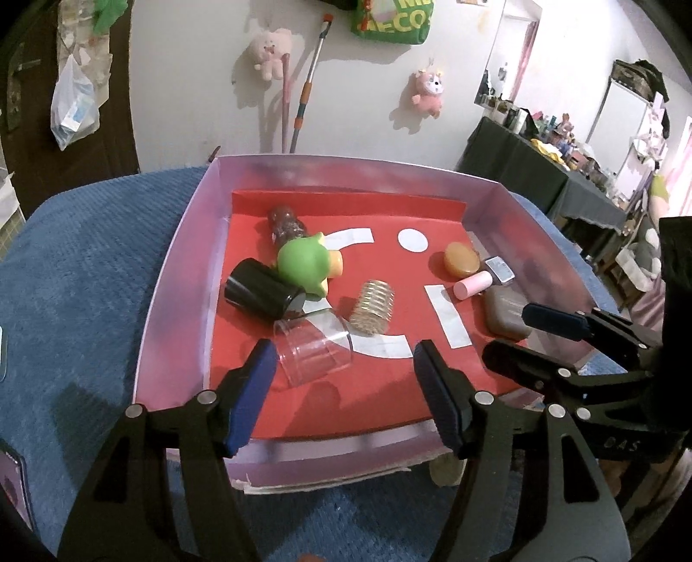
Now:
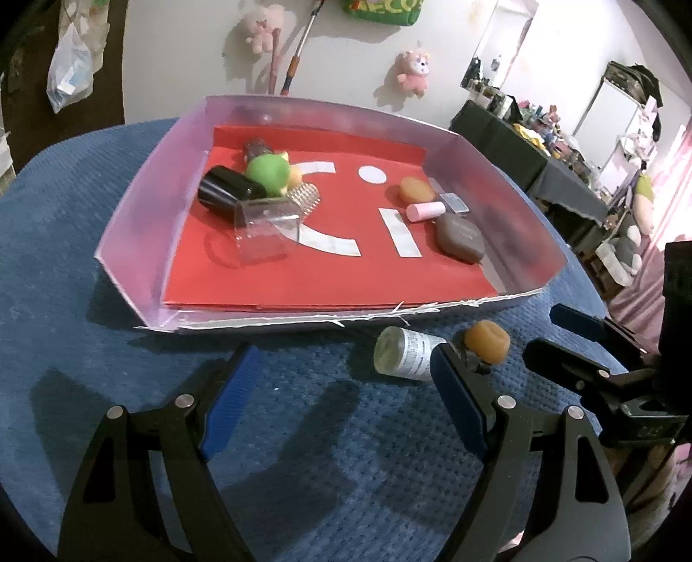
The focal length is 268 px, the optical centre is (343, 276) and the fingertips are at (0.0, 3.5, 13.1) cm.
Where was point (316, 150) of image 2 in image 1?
[349, 214]
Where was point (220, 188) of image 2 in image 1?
[253, 294]
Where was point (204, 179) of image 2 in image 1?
[231, 276]
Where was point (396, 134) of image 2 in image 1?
[433, 188]
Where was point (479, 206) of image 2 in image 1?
[522, 265]
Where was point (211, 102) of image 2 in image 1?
[225, 163]
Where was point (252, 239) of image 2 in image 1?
[298, 356]
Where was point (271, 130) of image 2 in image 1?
[298, 194]
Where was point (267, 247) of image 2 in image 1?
[315, 362]
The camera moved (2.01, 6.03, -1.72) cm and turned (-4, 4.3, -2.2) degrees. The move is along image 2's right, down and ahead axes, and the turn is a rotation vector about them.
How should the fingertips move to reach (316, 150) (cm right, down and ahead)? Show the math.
Match in image 1: (349, 214)
Lens distortion: too large to triangulate
Depth ≈ 27.5 cm
Right of the camera ≈ -3.0 cm
Down from the camera ≈ -14.1 cm
From the fingertips = (right, down, depth) - fingertips = (-3.0, -14.1, 27.5) - (0.0, 3.5, 13.1) = (-3.0, -17.6, 14.4) cm
Between the fingers? no
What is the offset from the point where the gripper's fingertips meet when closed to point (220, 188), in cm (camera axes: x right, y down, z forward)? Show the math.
Match in image 1: (253, 294)
Lens distortion: too large to triangulate
Depth ≈ 16.9 cm
Right of the camera ≈ -8.8 cm
Down from the camera ≈ -6.2 cm
From the fingertips = (right, down, depth) - fingertips = (-8.8, -6.2, 16.9) - (0.0, 3.5, 13.1) = (-8.8, -9.7, 3.8) cm
Between the fingers? no
